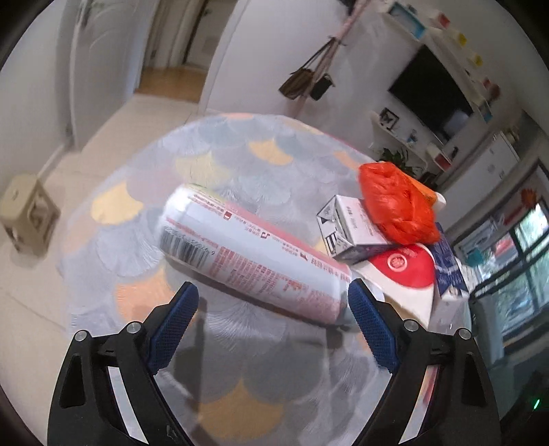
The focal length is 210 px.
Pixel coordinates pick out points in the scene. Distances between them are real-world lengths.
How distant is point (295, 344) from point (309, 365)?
0.022 meters

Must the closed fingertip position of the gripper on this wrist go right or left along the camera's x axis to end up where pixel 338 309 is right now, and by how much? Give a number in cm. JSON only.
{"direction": "right", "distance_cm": 4.5}

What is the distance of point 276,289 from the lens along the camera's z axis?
0.404ft

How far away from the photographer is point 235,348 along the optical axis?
0.429 ft

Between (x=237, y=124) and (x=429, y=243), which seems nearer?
(x=429, y=243)

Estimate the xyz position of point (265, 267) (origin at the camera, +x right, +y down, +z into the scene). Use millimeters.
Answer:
(-5, 23, 119)

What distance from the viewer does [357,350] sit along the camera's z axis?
16.5 centimetres

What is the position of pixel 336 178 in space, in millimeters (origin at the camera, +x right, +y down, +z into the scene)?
(94, -73, 305)

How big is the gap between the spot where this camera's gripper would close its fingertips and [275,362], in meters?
0.067

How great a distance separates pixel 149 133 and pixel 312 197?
1451 mm

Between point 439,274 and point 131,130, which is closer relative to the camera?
point 439,274

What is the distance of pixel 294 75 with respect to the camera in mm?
1054

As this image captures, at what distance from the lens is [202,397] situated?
10.0cm

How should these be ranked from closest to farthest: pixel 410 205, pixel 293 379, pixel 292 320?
pixel 293 379 → pixel 292 320 → pixel 410 205

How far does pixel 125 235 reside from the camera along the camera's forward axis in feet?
0.455

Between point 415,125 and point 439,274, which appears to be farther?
point 415,125

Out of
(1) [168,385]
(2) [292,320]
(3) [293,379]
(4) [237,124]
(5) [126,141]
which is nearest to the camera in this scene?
(1) [168,385]

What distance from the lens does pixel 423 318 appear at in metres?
0.142

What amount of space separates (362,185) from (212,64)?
1611 millimetres

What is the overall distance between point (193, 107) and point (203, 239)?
1.958m

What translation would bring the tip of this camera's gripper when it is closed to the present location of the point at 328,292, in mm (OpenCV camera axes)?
(35, 8, 0)

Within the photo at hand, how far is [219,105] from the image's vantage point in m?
1.467

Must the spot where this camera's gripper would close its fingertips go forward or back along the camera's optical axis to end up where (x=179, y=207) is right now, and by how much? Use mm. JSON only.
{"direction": "back", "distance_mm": 25}

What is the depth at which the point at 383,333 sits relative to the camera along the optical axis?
69 millimetres

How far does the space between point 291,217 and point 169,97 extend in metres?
2.080

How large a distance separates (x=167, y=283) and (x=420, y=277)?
22.0 cm

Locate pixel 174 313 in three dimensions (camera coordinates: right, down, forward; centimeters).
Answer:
(-4.4, 3.8, 8.1)
